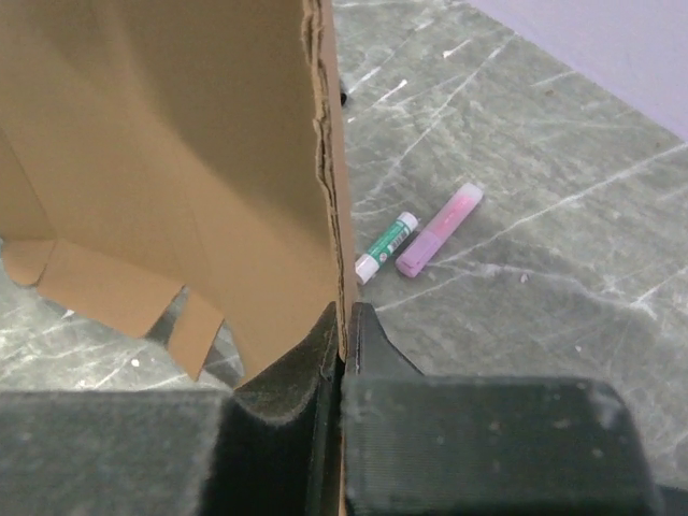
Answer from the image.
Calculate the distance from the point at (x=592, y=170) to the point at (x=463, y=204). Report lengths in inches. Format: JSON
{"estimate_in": 5.9}
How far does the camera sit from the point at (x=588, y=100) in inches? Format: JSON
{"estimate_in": 20.3}
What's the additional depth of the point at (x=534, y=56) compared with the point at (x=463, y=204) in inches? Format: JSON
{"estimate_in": 4.0}
